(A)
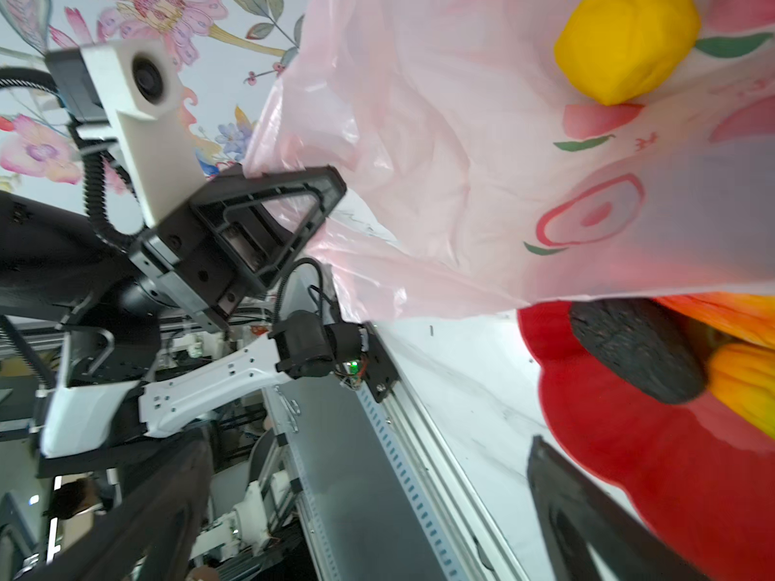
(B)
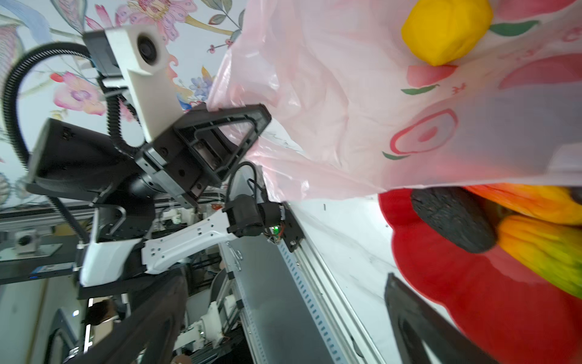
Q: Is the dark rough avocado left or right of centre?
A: right
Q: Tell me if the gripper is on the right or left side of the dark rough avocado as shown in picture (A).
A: left
